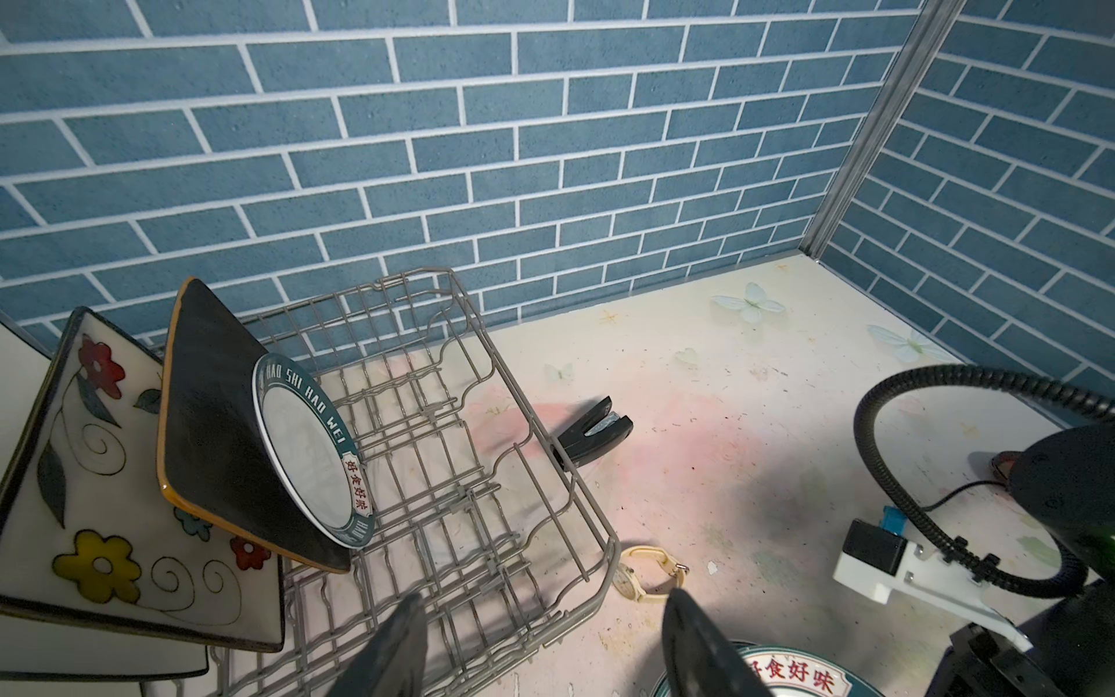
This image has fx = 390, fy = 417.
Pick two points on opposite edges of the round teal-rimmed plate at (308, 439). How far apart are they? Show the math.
Real size ≈ 17.6 cm
Edges: (262, 356), (362, 547)
Apparent size = sqrt((362 - 262)^2 + (547 - 356)^2) = 216 px
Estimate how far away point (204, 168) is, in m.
0.380
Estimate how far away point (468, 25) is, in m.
0.386
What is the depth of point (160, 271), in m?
0.419
